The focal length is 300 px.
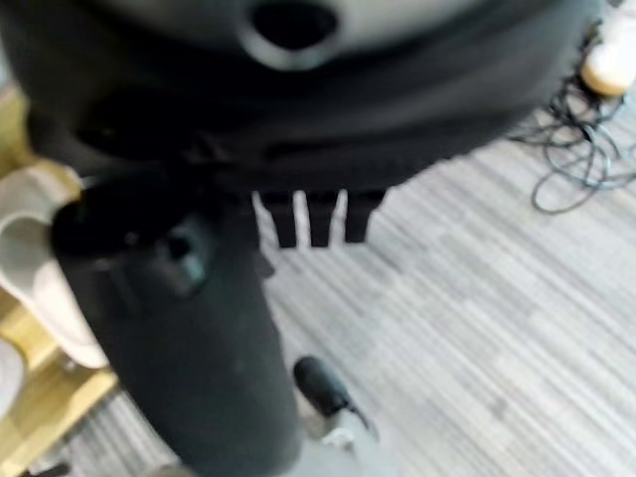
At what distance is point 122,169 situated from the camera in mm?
62

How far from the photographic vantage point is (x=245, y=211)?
77 mm

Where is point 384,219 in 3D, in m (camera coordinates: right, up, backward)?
(0.137, 0.058, -0.624)

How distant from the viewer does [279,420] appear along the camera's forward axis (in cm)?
9.2

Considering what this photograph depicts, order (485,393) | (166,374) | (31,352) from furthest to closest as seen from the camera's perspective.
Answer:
(485,393), (31,352), (166,374)

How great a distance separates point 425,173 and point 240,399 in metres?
0.650

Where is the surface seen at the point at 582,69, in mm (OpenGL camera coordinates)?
(549, 369, -624)

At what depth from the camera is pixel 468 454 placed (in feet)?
1.613

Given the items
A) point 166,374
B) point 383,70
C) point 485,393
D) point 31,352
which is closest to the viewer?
point 383,70

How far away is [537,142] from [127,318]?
79.1 cm

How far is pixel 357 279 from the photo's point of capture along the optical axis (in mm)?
591

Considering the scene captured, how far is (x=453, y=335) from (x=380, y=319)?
13.3cm

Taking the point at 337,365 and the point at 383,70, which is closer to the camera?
the point at 383,70

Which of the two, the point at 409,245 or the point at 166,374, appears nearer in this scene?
the point at 166,374

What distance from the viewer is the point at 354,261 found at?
1.975ft

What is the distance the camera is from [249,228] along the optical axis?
0.258 ft

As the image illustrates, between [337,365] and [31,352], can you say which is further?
[337,365]

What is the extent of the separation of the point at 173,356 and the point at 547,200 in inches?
28.81

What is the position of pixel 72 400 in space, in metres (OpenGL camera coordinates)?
(-0.381, -0.239, -0.465)

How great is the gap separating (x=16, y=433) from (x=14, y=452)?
0.027 meters

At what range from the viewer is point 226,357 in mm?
71

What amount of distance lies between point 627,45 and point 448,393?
0.792 m

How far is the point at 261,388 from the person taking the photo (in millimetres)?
81
